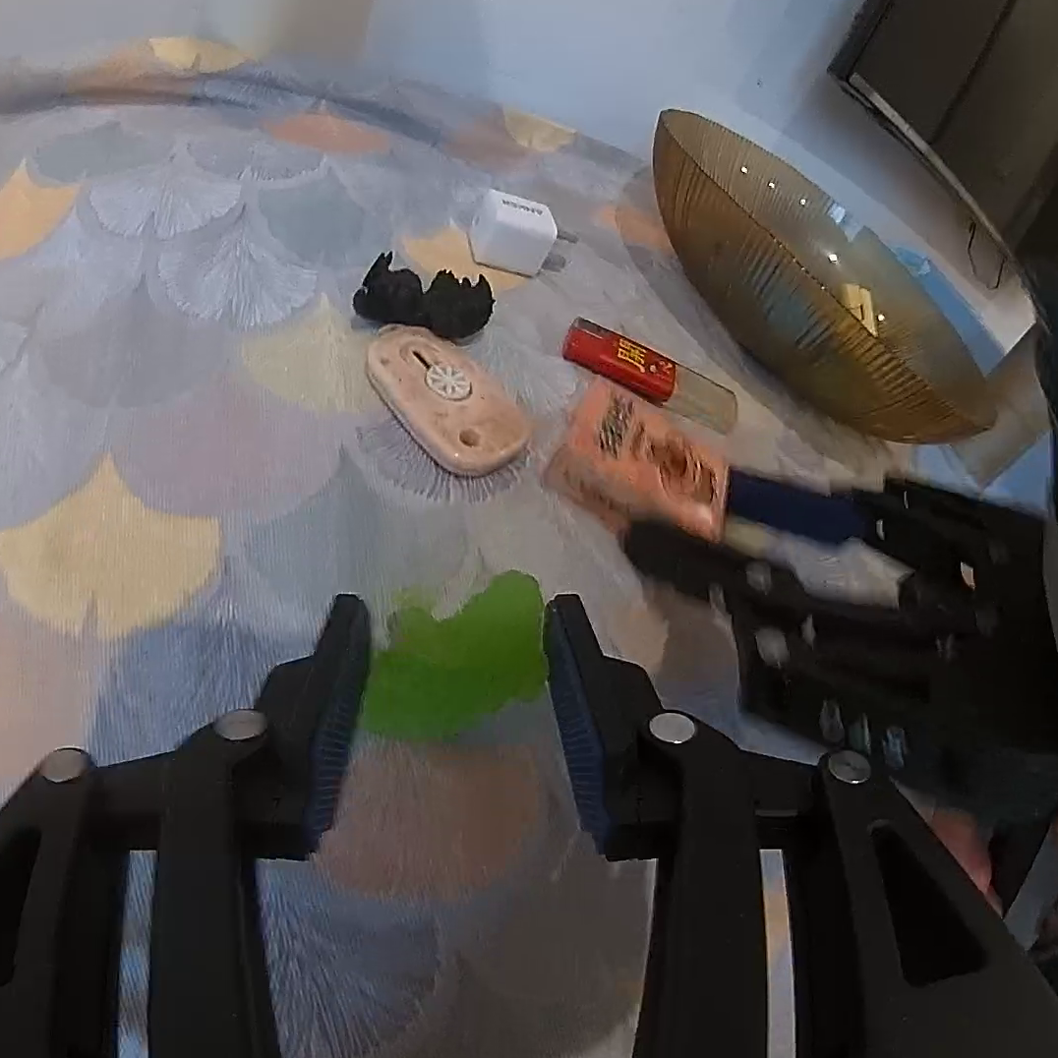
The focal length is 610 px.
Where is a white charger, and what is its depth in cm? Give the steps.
Location: (515, 233)
Edge pixels: (474, 222), (552, 247)
Apparent span = √((552 - 474)² + (247 - 222)²) = 82 px
Physical span ≈ 3.4 cm
Distance from the camera = focal length × physical span / apparent span = 610 × 3.4 / 82 = 25.3 cm
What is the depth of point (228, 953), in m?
0.04
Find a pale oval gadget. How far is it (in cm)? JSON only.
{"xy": [434, 388], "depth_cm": 17.6}
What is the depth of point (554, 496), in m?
0.18
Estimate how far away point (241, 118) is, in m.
0.22
